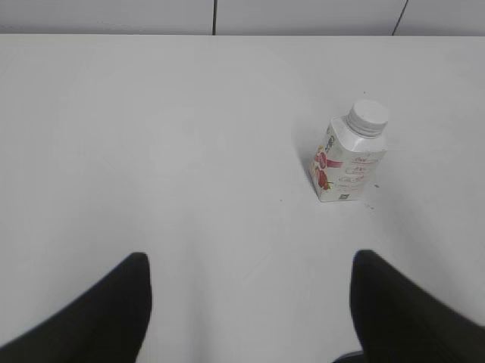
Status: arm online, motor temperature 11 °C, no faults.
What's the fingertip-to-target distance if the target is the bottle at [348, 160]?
The gap between the jaw tips and the bottle at [348, 160] is about 0.277m.
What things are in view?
A small bottle, a white surface, dark gripper fingers
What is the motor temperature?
11 °C
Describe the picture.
A small white bottle with red markings stands on a plain white surface, with dark gripper fingers at the bottom edge.
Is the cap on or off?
On
